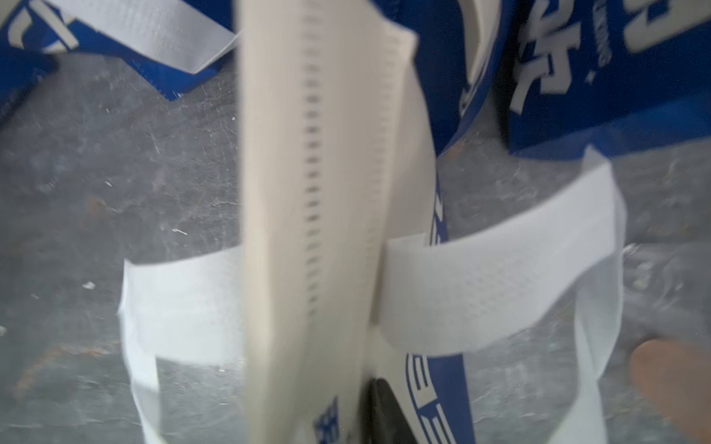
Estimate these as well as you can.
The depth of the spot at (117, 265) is 0.309 m.
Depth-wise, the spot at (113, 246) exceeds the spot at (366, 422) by 0.230 m.
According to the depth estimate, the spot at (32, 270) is 0.311 m from the camera.
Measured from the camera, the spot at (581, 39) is 0.193 m away.
